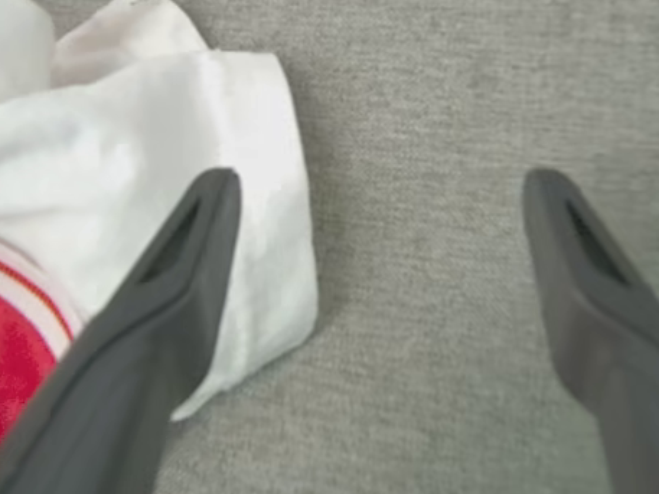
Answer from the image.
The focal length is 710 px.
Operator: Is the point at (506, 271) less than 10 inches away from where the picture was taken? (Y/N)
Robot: Y
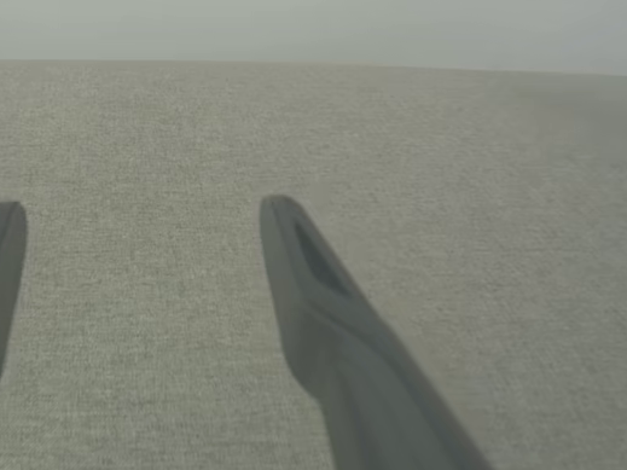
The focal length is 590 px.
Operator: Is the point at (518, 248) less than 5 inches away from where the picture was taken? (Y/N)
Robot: N
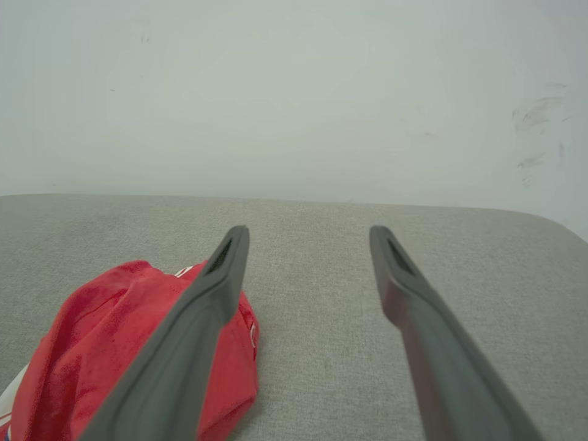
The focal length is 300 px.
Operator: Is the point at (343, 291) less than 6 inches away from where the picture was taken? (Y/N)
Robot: N
